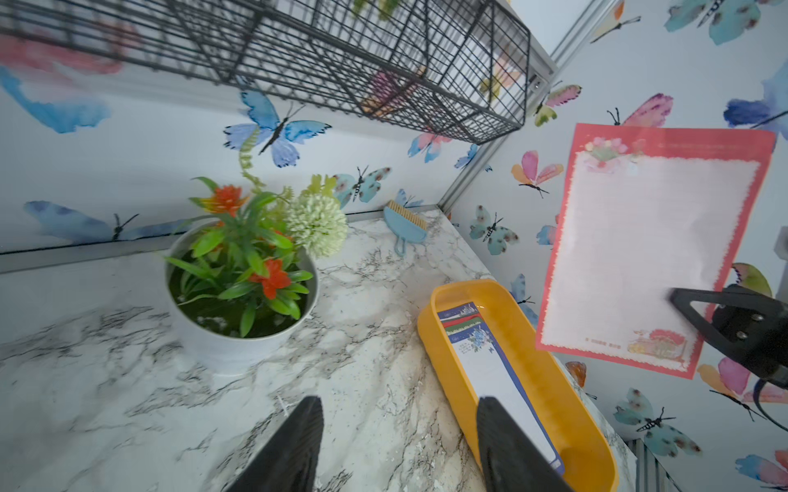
the potted plant located at x=239, y=272 forward offset from the gripper tips along the gripper's pointing direction	13.0 cm
the potted plant located at x=239, y=272 offset from gripper (L/R)	12.8 cm to the left
